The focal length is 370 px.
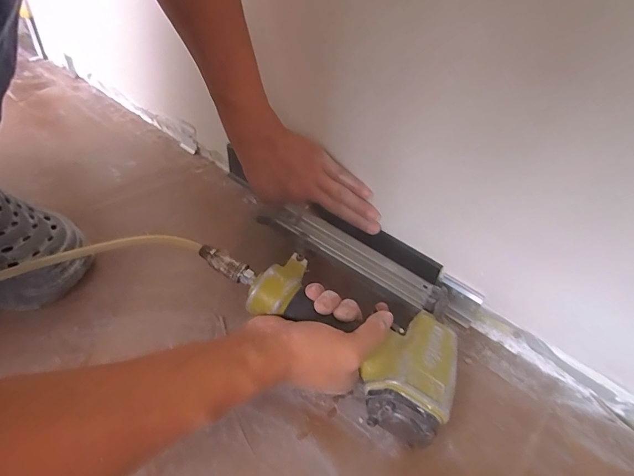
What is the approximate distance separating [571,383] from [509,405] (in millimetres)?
78

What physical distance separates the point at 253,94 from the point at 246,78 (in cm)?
1.7

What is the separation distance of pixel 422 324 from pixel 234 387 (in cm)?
18.3

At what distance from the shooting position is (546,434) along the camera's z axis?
13.59 inches

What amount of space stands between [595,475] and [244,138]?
0.46 m

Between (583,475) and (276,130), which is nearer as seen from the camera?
(583,475)

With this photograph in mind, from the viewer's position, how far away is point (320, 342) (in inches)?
11.99

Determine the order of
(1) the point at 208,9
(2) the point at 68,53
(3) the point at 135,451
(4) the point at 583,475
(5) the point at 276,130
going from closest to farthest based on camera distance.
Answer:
1. (3) the point at 135,451
2. (4) the point at 583,475
3. (1) the point at 208,9
4. (5) the point at 276,130
5. (2) the point at 68,53

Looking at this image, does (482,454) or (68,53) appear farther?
(68,53)

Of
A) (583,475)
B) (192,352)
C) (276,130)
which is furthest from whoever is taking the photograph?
(276,130)

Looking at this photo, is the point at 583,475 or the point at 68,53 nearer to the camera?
the point at 583,475

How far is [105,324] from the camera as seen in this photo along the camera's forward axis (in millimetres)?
403

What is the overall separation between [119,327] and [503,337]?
0.42 meters

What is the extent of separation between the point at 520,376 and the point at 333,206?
0.908 ft

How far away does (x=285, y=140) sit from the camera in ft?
1.44

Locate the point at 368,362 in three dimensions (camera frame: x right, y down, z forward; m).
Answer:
(0.045, 0.109, 0.327)

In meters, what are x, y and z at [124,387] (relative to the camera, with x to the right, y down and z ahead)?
(-0.118, 0.092, 0.229)

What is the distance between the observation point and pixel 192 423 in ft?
0.81

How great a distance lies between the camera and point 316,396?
0.36 meters

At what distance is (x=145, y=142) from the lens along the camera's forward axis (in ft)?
2.35

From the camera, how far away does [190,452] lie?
12.27 inches

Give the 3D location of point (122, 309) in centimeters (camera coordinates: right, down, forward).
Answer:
(-21.8, 8.0, 41.9)

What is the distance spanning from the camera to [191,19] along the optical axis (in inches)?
14.72
